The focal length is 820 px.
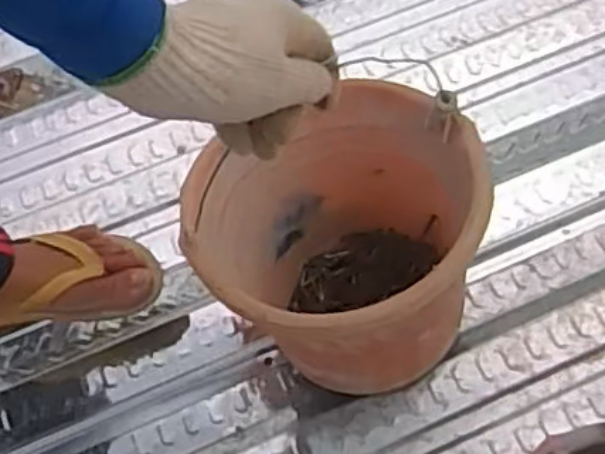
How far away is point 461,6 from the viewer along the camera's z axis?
1023 millimetres

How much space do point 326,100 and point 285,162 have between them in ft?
0.967

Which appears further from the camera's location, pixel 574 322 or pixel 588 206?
pixel 588 206

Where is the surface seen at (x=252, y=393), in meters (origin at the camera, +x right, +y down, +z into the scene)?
(-0.050, 0.170, 0.835)

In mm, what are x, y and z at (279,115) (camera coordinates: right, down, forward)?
(-14, -69, 511)

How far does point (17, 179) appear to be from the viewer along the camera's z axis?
95.1 centimetres

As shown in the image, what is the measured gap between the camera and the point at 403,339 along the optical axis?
0.671 metres

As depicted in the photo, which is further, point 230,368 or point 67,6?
point 230,368

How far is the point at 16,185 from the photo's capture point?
0.948 meters

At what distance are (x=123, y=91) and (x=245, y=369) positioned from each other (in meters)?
0.467

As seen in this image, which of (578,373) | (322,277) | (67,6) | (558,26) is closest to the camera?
(67,6)

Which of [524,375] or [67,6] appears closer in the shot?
[67,6]

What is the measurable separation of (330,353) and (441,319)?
0.318ft

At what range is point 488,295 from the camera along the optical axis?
2.847ft

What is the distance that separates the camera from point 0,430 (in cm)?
83.0

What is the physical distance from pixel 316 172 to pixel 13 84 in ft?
1.321

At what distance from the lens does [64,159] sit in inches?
37.95

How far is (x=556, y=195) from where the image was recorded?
2.983ft

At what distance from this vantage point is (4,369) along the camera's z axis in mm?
853

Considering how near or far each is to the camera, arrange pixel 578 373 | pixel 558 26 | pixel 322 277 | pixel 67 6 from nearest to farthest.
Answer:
pixel 67 6, pixel 578 373, pixel 322 277, pixel 558 26

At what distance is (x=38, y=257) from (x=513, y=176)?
0.514m

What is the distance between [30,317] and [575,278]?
56.1cm

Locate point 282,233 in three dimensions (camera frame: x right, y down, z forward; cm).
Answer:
(-2.0, 0.7, 83.5)
